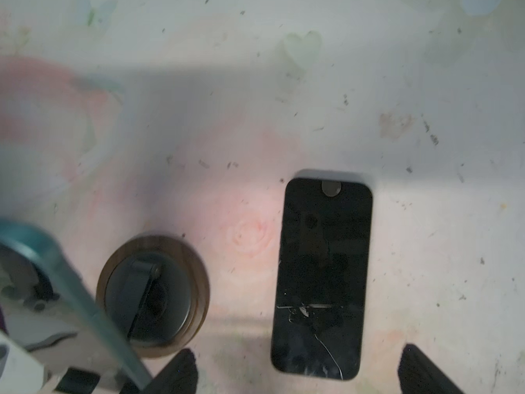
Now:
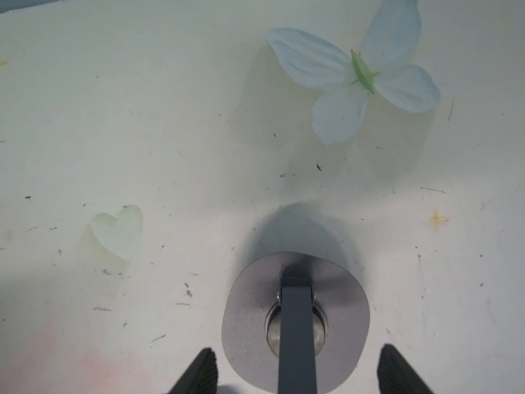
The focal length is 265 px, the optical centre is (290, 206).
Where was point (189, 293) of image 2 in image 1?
[346, 102]
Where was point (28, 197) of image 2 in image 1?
[243, 12]
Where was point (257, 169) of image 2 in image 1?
[411, 24]
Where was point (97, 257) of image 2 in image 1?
[283, 63]
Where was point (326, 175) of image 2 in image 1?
[464, 38]
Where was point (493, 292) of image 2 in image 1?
out of view
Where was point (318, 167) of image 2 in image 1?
[459, 31]
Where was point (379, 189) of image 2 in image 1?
[503, 56]
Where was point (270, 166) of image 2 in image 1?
[422, 24]
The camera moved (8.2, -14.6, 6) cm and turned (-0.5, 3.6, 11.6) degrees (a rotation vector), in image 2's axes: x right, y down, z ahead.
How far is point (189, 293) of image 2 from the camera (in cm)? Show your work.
Match in image 1: (346, 102)
Lens distortion: small, but non-square pixels can throw off triangulation
Depth: about 17.2 cm
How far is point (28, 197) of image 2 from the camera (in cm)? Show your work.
Match in image 1: (243, 12)
Lens distortion: small, but non-square pixels can throw off triangulation
Depth: about 17.4 cm
